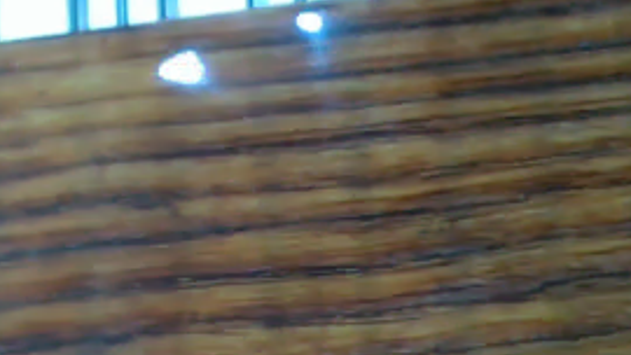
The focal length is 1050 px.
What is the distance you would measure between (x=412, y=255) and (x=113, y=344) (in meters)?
0.130

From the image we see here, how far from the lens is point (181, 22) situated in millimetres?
465

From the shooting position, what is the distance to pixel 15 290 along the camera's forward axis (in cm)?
44.8

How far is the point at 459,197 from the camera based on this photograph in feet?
1.458

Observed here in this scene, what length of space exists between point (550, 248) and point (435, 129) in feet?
0.229

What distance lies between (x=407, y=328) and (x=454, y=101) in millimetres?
99

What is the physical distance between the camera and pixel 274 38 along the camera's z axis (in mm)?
461

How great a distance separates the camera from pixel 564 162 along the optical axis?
0.445 m

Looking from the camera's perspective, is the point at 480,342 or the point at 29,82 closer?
the point at 480,342

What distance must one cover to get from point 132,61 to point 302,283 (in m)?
0.123

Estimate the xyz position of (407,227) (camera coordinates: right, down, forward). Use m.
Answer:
(0.039, 0.021, 0.443)

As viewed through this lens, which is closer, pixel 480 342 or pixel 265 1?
pixel 480 342

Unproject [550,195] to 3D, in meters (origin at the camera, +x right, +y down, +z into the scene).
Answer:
(0.099, 0.007, 0.443)

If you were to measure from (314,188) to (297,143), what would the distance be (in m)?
0.021

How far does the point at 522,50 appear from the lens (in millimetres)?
454

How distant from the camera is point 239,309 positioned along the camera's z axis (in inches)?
17.37

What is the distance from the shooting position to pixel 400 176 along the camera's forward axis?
447 millimetres

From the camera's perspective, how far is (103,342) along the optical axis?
17.39 inches

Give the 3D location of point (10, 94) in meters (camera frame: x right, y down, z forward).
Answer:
(-0.132, -0.036, 0.463)

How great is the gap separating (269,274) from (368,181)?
5.7 centimetres
